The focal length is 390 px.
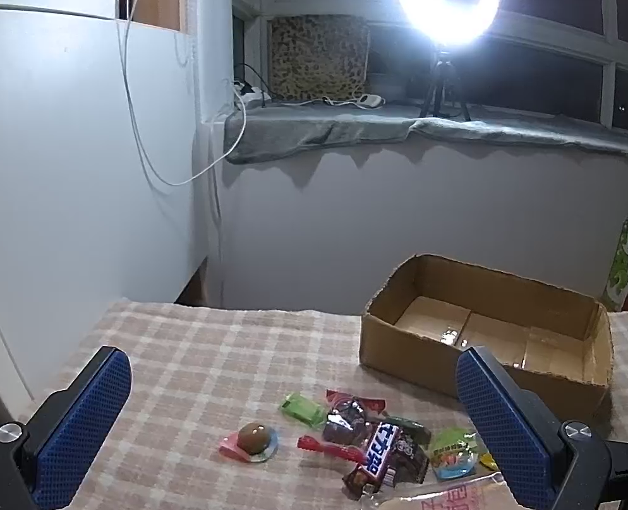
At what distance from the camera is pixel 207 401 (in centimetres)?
34.6

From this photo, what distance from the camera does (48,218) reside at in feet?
1.157

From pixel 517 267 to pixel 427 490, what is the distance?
2.560 ft

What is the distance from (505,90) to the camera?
4.578 feet

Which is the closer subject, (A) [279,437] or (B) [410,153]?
(A) [279,437]

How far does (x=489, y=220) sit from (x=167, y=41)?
0.789 meters

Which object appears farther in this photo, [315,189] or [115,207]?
[315,189]

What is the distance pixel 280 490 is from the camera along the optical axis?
0.853ft

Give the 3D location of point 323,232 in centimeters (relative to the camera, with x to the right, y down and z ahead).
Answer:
(2.1, -5.1, 88.9)

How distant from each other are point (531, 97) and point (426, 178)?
40.90 inches

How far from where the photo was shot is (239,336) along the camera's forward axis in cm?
44.1

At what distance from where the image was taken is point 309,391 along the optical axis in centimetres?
36.5

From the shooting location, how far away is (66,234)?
38.9cm

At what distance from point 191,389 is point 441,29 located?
884 mm

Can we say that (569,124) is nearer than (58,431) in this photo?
No

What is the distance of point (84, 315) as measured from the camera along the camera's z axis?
0.429 metres

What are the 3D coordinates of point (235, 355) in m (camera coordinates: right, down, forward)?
(-0.084, 0.111, 0.411)
